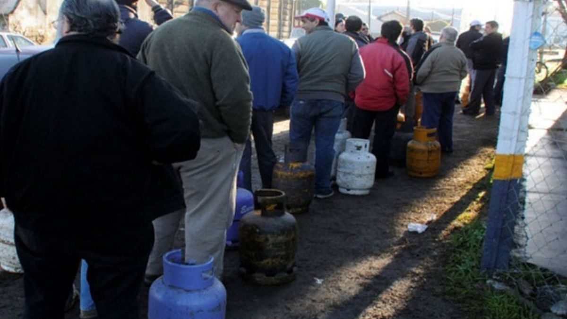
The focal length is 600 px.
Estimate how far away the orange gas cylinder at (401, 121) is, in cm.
887.5
